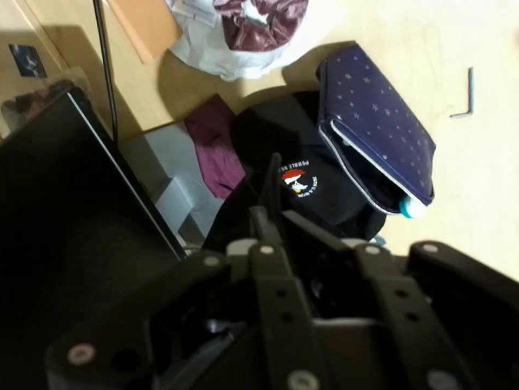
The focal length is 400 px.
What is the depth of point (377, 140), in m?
0.403
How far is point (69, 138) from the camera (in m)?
0.383
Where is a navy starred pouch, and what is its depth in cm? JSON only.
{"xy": [372, 118], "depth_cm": 41.0}
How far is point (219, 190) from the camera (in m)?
0.651
